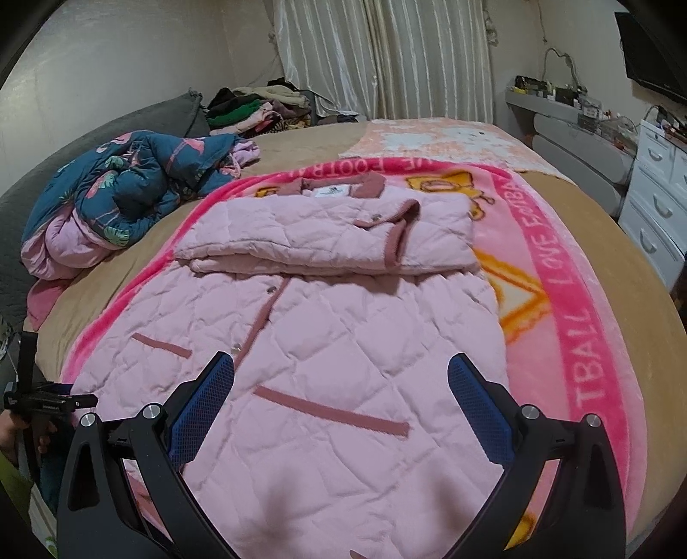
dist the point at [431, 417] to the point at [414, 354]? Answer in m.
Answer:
0.065 m
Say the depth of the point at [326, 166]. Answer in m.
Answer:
0.676 m
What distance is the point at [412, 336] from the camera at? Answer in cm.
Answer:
24.9 cm
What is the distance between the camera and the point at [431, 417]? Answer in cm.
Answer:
18.4 cm
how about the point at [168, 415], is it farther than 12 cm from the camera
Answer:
no
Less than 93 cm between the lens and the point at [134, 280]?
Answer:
yes
